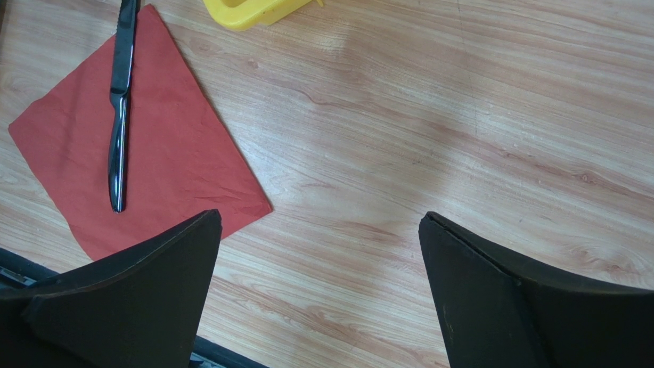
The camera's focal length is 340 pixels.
In the comparison between point (481, 268) and point (220, 343), the closer to the camera is point (481, 268).
Measured from the camera, point (238, 253) is 30.9cm away.
Comparing point (424, 249) and point (383, 253), the smaller distance from the camera belongs to point (424, 249).
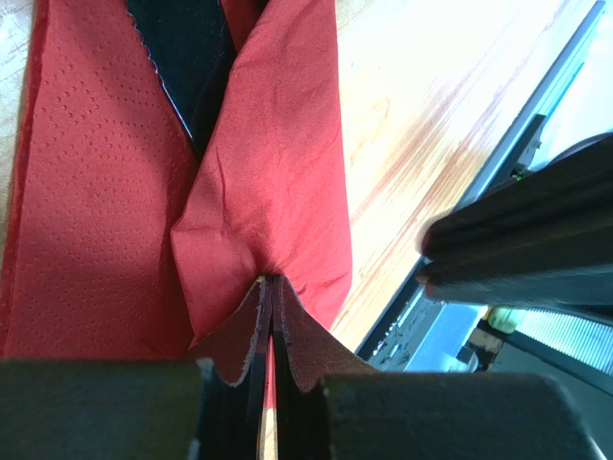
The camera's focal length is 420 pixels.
In the comparison between point (550, 397) and point (59, 199), the closer to the camera is point (550, 397).
Measured from the camera, point (423, 68) is 19.3cm away.
Comparing point (555, 139) and point (10, 133), the smaller distance from the camera belongs to point (10, 133).
